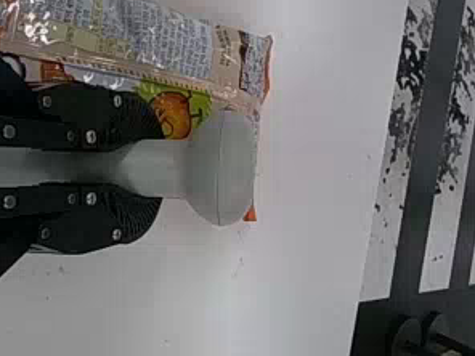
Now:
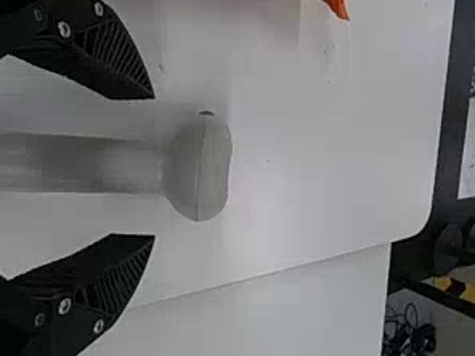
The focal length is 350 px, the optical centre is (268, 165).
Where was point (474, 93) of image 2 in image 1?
[438, 190]
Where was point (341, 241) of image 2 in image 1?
out of view
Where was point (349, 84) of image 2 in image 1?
[262, 258]
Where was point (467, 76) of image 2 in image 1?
[432, 174]
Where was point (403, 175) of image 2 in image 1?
[317, 333]
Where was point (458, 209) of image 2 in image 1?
[419, 302]
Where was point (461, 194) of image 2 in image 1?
[422, 287]
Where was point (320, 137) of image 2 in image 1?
[226, 310]
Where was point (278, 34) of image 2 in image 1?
[190, 224]
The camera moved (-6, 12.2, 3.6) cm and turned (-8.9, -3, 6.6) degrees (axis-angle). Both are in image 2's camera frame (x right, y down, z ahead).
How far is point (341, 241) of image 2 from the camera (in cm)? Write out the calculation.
Match in image 1: out of view, so can't triangulate
Depth ≈ 37.6 cm
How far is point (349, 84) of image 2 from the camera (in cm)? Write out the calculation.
Match in image 1: (262, 258)
Lens distortion: small
With the camera's turn undone = (262, 258) rotated by (8.9, 3, -6.6) degrees = (288, 201)
Parallax in y = 201 − 84 = 117 px
Pixels from centre = 201 − 165 = 36 px
Depth = (focal length × move down − pixels from centre × move ahead) ÷ parallax = (350 × 12.2 − 36 × 3.6) ÷ 117 = (4270 − 129.6) ÷ 117 = 4140.4 ÷ 117 = 35.4 cm
